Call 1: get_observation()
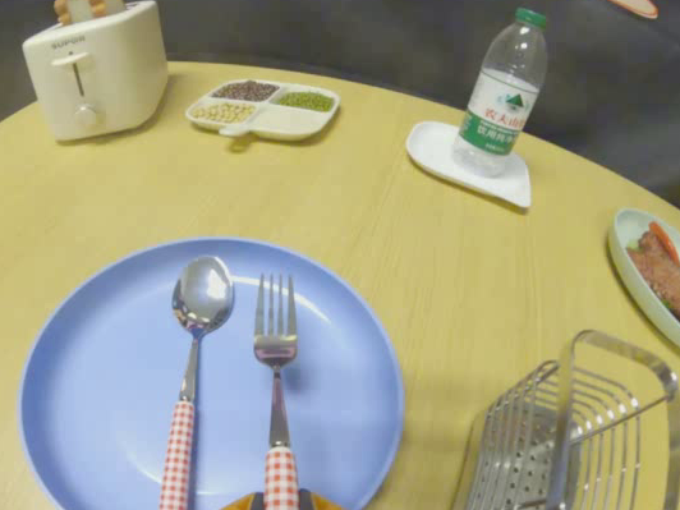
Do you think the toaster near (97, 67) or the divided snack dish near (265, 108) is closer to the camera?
the toaster

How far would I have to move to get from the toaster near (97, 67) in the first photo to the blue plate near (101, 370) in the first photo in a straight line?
roughly 34.9 centimeters

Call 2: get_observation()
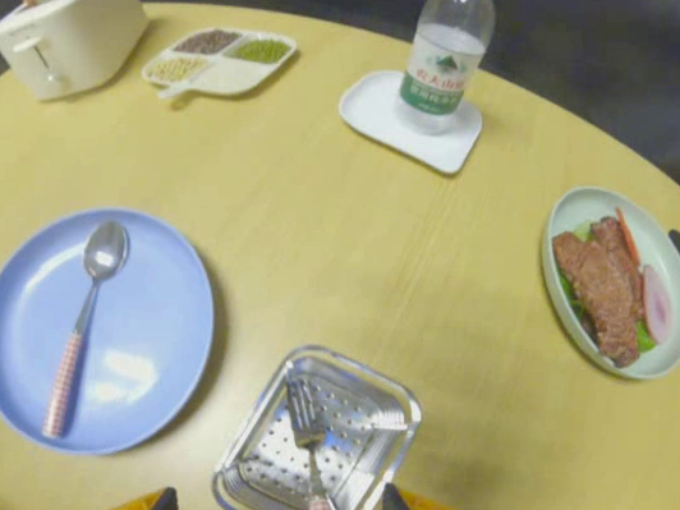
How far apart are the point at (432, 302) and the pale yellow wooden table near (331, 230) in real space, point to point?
roughly 10.7 centimeters

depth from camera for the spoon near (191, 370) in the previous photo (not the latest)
roughly 21.8 centimeters

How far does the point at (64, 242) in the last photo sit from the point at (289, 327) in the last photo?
roughly 21.4 centimeters

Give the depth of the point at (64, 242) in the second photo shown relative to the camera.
roughly 30.7 centimeters

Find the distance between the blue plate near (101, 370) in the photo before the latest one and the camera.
roughly 21.0 centimeters

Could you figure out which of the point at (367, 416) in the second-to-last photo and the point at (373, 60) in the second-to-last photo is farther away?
the point at (373, 60) in the second-to-last photo

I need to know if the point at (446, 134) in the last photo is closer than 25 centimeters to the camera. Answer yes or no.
no

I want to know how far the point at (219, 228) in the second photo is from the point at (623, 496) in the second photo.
roughly 46.5 centimeters

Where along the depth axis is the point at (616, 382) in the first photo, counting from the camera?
roughly 25.4 centimeters

